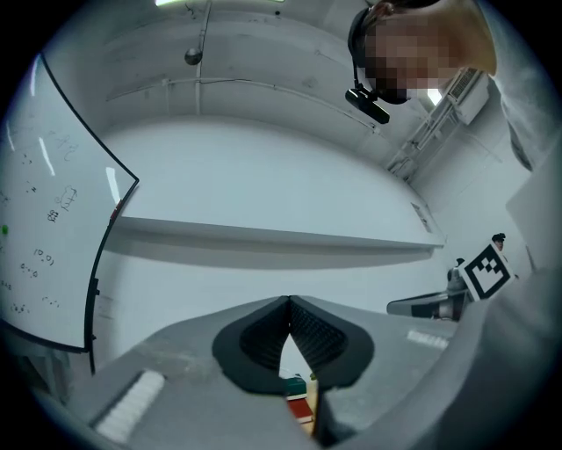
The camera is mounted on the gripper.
<question>the depth at the point at (327, 262)? In cm, please. Use a full sentence.</question>
<answer>Looking through the camera, the point at (327, 262) is about 80.3 cm away.</answer>
<question>How far from the camera would you say the point at (340, 145) is? In cm, please. Use a full sentence.</question>
<answer>The point at (340, 145) has a depth from the camera of 168.1 cm.</answer>
<question>Calculate the distance from the point at (199, 158) to the point at (327, 262). In cm, please. Use a full sentence.</question>
<answer>The actual distance between the point at (199, 158) and the point at (327, 262) is close to 109.8 cm.</answer>
<question>Please give distance of the point at (340, 145) from the point at (348, 142). In cm, please. Use a full sentence.</question>
<answer>The direct distance between the point at (340, 145) and the point at (348, 142) works out to 12.5 cm.</answer>
<question>How far is the point at (234, 172) away from the point at (358, 203)? In cm, please. Use a full sentence.</question>
<answer>Measured point to point, the point at (234, 172) and the point at (358, 203) are 94.4 cm apart.</answer>
